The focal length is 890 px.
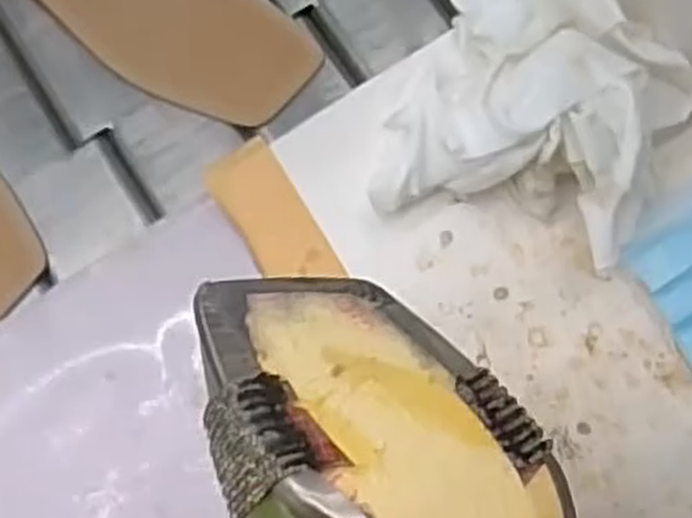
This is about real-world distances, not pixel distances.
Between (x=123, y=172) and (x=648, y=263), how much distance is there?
0.273 metres

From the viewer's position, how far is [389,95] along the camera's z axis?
1.382 feet

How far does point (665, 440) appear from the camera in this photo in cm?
36.2

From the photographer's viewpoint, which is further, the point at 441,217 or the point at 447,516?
the point at 441,217

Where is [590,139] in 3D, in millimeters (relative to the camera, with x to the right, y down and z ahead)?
(100, -48, 362)

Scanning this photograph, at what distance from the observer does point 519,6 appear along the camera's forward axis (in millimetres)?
419

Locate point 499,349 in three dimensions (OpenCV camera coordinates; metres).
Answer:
(0.067, 0.039, 0.380)

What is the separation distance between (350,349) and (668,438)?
0.594ft

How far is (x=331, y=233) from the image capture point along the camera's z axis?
404 millimetres

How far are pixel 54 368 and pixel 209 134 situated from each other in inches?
5.94

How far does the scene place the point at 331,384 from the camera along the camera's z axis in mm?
237

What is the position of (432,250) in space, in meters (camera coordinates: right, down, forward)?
(0.040, -0.003, 0.398)

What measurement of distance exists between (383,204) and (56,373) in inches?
6.46

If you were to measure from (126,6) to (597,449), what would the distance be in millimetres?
340

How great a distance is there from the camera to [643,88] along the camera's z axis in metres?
0.373

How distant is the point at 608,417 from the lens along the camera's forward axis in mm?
367

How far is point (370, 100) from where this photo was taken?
0.423 meters

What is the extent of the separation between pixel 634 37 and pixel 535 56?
0.150ft

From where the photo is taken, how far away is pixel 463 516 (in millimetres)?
214
